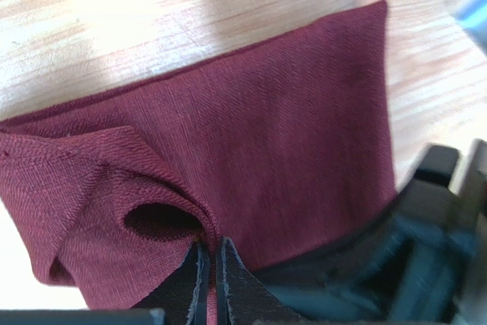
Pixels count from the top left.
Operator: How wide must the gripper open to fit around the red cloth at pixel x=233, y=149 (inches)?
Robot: 3.2in or so.
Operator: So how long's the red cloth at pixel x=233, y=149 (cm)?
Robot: Probably 17.6cm.
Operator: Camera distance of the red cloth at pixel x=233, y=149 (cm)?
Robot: 16.3cm or so.
